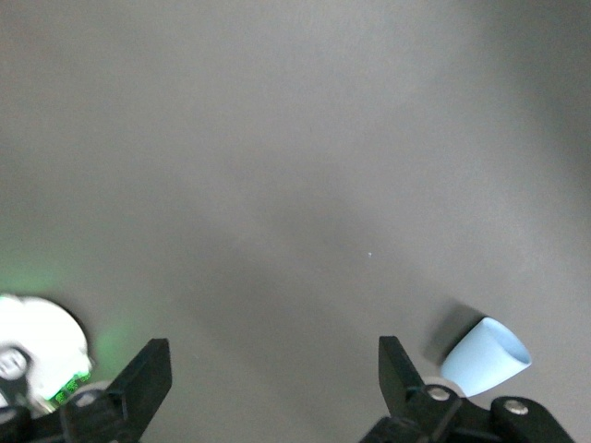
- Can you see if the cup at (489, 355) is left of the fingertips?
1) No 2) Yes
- 1
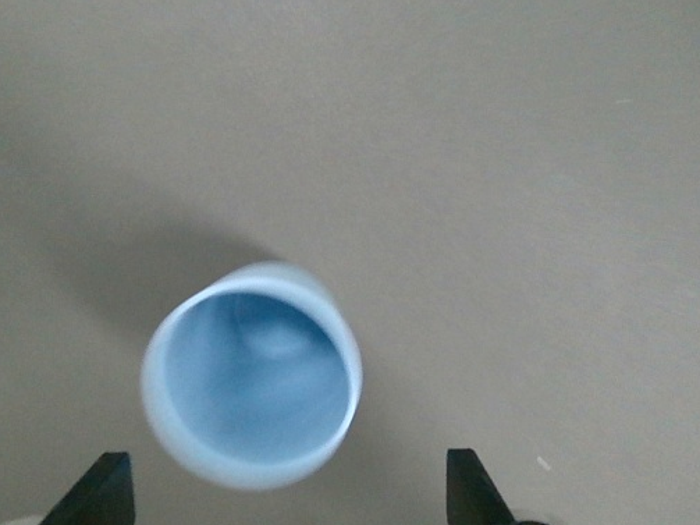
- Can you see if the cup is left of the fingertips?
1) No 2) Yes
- 2
